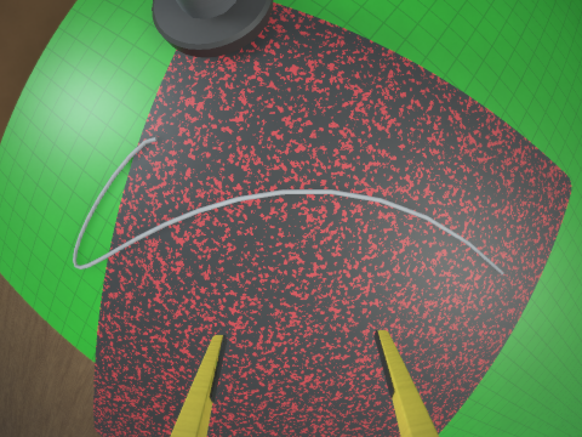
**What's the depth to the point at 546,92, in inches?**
8.0

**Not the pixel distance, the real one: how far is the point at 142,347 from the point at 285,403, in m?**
0.142

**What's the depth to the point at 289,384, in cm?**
24.2

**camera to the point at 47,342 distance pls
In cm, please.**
115.4

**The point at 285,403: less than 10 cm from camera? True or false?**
False.

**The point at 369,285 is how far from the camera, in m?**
0.227

